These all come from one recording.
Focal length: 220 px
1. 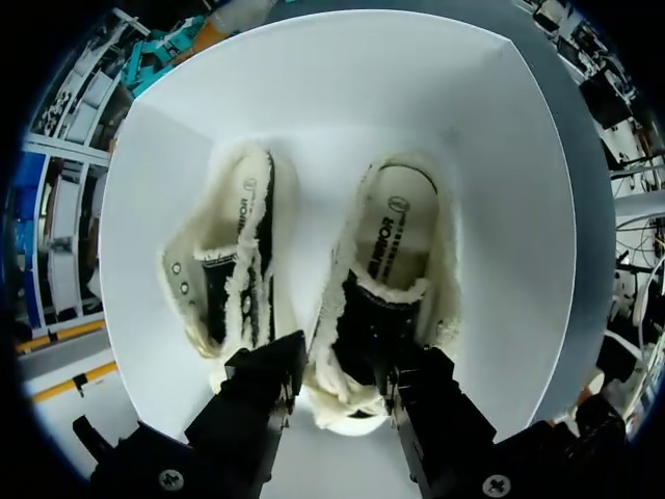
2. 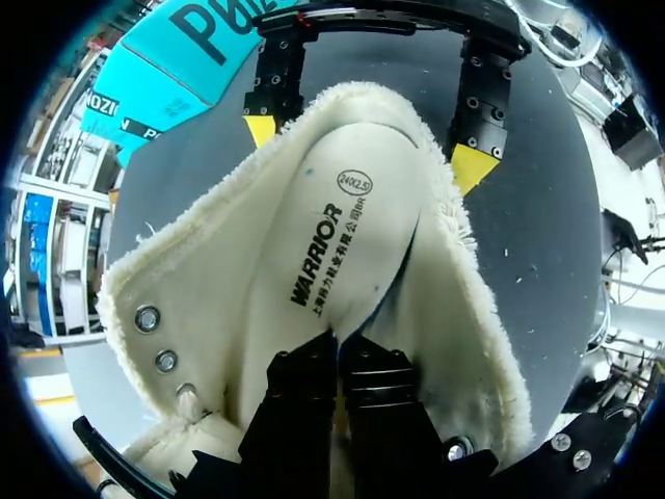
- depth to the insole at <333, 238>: 10cm
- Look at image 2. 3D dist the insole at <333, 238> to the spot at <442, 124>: 10cm
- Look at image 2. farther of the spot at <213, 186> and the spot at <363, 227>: The spot at <213, 186>
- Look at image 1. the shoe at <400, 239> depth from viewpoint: 17cm
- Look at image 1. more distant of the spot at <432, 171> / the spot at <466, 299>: The spot at <466, 299>
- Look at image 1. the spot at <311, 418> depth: 21cm
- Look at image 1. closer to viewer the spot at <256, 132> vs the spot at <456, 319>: The spot at <456, 319>
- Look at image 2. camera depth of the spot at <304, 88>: 14cm
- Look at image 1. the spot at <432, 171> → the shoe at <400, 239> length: 6cm
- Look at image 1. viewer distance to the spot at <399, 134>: 19cm
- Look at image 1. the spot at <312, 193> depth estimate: 21cm
